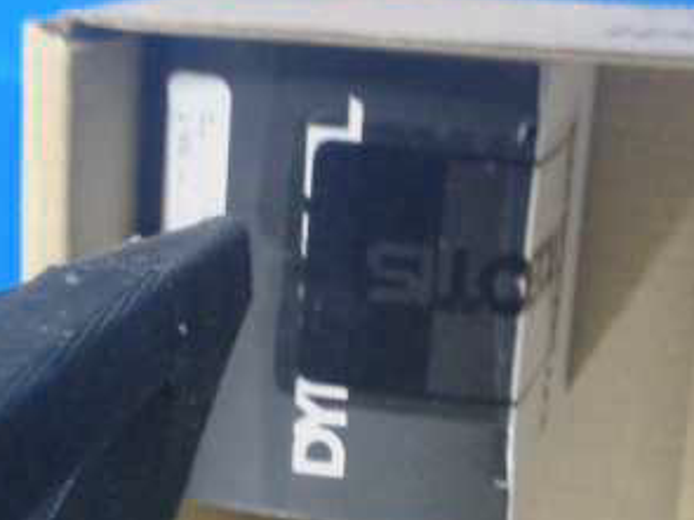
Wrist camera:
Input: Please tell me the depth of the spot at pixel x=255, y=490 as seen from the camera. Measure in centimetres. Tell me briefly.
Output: 19.4cm or so.
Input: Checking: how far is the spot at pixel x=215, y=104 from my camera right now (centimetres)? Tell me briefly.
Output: About 18.3cm.
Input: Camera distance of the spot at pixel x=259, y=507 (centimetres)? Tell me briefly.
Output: Approximately 19.4cm.
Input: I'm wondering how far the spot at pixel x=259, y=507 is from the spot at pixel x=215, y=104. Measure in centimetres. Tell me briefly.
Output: About 5.1cm.
